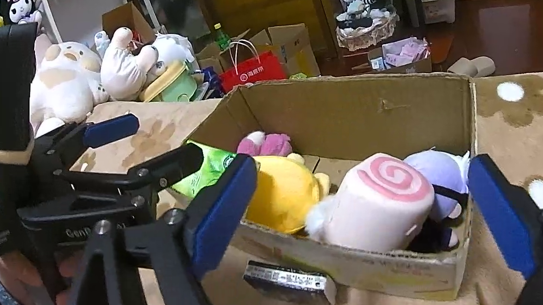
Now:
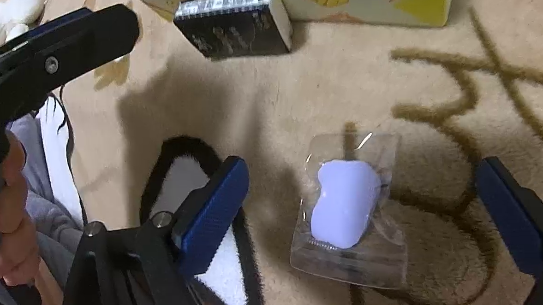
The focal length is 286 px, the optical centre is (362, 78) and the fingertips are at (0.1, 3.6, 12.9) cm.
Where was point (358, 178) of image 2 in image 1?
out of view
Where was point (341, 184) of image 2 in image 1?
out of view
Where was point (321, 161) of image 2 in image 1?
out of view
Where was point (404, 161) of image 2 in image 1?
out of view
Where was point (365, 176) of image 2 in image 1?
out of view
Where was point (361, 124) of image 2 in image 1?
out of view
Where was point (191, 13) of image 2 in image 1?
[259, 277]
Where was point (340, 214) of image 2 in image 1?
out of view
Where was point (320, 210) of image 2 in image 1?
out of view
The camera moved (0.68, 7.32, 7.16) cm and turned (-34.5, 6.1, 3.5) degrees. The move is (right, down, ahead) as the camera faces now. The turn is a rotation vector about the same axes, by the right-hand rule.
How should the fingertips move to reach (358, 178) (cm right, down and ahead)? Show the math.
In image 1: out of view, so can't triangulate
Estimated depth ≈ 12.4 cm
Right of the camera ≈ -0.2 cm
Down from the camera ≈ 4.6 cm
Offset = (right, down, depth) - fingertips = (-0.2, 4.6, 12.4) - (0.1, 3.6, 12.9) = (-0.3, 1.0, -0.5) cm
Would the fingertips close on that exact spot? yes
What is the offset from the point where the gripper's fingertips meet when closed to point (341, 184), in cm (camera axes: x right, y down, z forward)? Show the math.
In image 1: out of view, so can't triangulate
Estimated depth ≈ 12.4 cm
Right of the camera ≈ -1.0 cm
Down from the camera ≈ 4.8 cm
Offset = (right, down, depth) - fingertips = (-1.0, 4.8, 12.4) - (0.1, 3.6, 12.9) = (-1.1, 1.2, -0.5) cm
Would the fingertips close on that exact spot? yes
